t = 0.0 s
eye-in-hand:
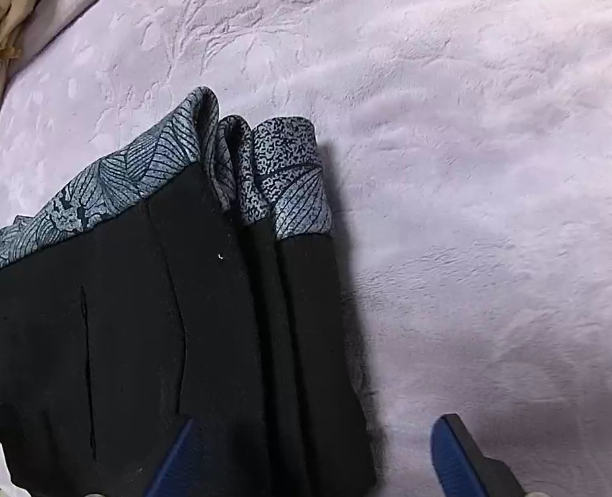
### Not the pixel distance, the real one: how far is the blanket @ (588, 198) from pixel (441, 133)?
~6.5cm

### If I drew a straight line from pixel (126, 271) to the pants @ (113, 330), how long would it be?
~3.1cm

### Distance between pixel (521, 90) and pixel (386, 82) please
~6.0cm

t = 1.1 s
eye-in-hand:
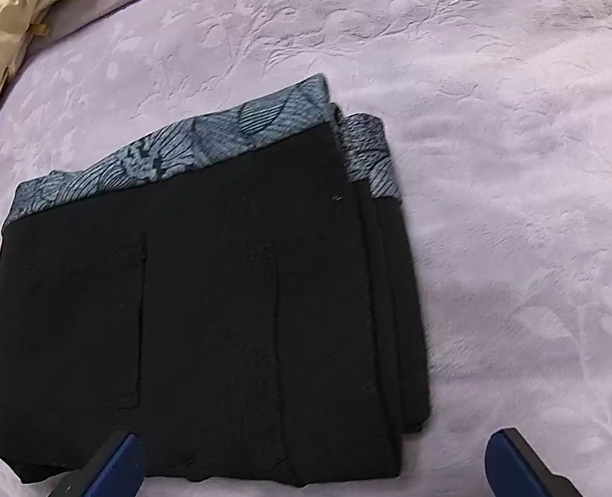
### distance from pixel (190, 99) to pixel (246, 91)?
~4.7cm

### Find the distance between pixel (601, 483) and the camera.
~14.9cm

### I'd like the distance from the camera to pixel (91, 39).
~37.4cm

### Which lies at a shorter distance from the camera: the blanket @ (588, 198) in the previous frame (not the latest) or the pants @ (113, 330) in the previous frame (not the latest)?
The blanket

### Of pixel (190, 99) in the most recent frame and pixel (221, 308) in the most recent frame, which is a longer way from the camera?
Pixel (190, 99) in the most recent frame

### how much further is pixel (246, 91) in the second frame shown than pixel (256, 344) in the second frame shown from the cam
~11.4cm

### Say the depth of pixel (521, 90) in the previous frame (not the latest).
~14.3cm

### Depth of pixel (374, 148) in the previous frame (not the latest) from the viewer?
~17.3cm

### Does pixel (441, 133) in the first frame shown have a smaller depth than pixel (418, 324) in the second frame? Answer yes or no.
Yes

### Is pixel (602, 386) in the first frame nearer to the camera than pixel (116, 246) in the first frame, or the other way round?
Pixel (602, 386) in the first frame

